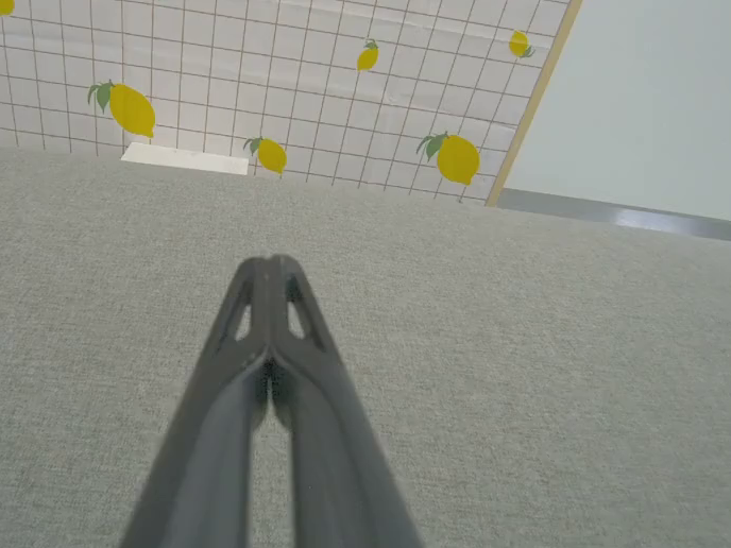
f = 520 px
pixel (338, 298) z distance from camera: 12.3 inches
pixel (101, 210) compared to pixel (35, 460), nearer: pixel (35, 460)
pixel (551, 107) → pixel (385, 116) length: 16.3 inches
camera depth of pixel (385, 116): 35.8 inches
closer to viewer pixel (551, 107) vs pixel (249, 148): pixel (249, 148)
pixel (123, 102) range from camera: 32.3 inches
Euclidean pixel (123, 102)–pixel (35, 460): 31.1 inches
